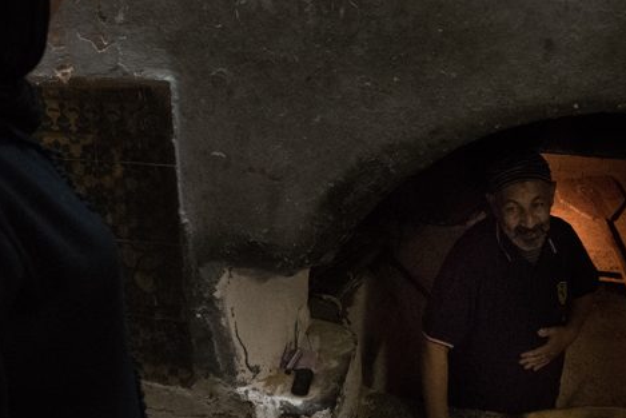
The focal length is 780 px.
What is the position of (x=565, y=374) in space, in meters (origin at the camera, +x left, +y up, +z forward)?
(-1.62, -1.06, 4.94)

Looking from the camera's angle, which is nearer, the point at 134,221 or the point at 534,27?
the point at 534,27

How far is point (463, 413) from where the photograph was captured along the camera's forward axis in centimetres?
331

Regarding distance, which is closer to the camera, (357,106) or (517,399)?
(357,106)

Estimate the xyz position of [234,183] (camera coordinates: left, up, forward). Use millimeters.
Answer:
(255, 80, 2568)

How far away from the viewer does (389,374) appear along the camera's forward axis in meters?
4.69

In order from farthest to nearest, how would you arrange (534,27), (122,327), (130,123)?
(130,123) → (534,27) → (122,327)

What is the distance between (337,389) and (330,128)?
1076 millimetres

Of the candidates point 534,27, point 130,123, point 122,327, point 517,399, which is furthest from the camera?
point 517,399

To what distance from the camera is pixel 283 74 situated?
238cm

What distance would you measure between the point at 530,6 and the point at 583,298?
5.34 feet

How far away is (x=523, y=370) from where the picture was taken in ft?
10.9

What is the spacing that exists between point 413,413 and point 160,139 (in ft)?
5.37

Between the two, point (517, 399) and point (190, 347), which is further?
point (517, 399)

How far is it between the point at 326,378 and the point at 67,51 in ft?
4.89

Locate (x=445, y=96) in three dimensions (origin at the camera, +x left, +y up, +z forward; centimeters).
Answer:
(-38, 32, 228)

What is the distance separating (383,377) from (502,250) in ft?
5.80

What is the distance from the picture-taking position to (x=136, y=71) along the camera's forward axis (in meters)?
2.51

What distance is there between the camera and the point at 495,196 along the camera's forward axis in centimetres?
308

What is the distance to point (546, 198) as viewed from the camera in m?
3.03

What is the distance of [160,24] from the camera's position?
2.43 metres

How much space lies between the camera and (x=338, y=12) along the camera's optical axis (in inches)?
89.5

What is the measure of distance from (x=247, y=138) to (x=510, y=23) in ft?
2.85
